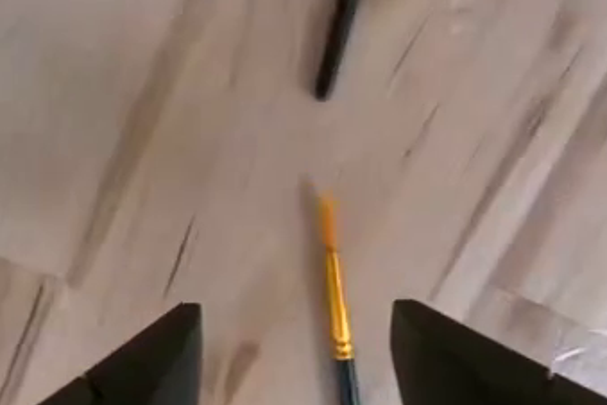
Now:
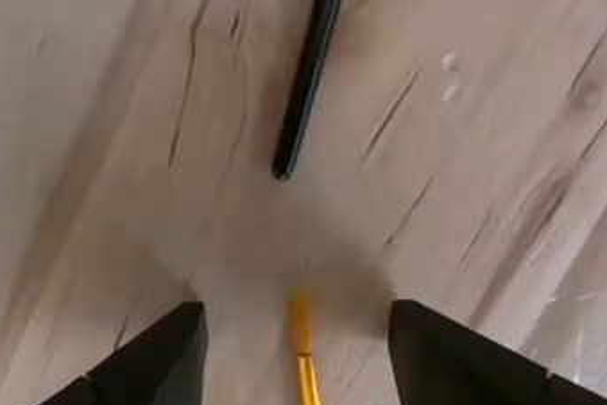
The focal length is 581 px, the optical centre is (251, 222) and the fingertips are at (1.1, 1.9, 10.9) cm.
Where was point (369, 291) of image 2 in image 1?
[388, 195]
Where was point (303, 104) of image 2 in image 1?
[341, 39]
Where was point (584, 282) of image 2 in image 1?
[558, 189]
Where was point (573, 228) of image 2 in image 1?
[551, 143]
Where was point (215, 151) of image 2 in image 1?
[269, 77]
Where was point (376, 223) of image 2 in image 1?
[397, 138]
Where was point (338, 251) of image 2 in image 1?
[367, 160]
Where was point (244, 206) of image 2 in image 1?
[291, 123]
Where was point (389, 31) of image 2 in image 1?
out of view
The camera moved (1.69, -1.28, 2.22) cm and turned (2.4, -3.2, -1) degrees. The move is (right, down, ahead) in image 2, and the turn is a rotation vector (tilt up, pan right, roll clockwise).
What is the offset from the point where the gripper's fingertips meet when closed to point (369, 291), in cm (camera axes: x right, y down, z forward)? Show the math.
In image 1: (388, 195)
Lens distortion: small
With the camera's turn undone = (388, 195) rotated by (-2.4, 3.2, 1) degrees = (423, 222)
Parallax in y = 222 - 291 = -69 px
Pixels from centre = 222 - 222 = 0 px
Depth = (focal length * move down - pixels from centre * move ahead) / parallax = (581 * (-1.28) - 0 * 2.22) / (-69) = (-743.68 - 0) / (-69) = -743.68 / (-69) = 10.8 cm
Right of the camera = (x - centre x) * depth / focal length = (369 - 251) * 10.8 / 581 = 2.2 cm
Down from the camera = (y - centre y) * depth / focal length = (291 - 222) * 10.8 / 581 = 1.3 cm
From the fingertips = (right, down, depth) - fingertips = (2.2, 1.3, 10.8) - (1.1, 1.9, 10.9) = (1.1, -0.6, -0.1) cm
Would the fingertips close on that exact spot? yes
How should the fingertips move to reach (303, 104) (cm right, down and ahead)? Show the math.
In image 1: (341, 39)
Lens distortion: small
With the camera's turn undone = (341, 39) rotated by (-2.4, 3.2, 1) degrees = (376, 66)
Parallax in x = 376 - 303 = 73 px
Pixels from centre = 376 - 251 = 125 px
Depth = (focal length * move right - pixels from centre * move ahead) / parallax = (581 * 1.69 - 125 * 2.22) / 73 = (981.89 - 277.5) / 73 = 704.39 / 73 = 9.6 cm
Right of the camera = (x - centre x) * depth / focal length = (303 - 251) * 9.6 / 581 = 0.9 cm
Down from the camera = (y - centre y) * depth / focal length = (104 - 222) * 9.6 / 581 = -1.9 cm
From the fingertips = (right, down, depth) - fingertips = (0.9, -1.9, 9.6) - (1.1, 1.9, 10.9) = (-0.2, -3.8, -1.3) cm
Would the fingertips close on that exact spot? no
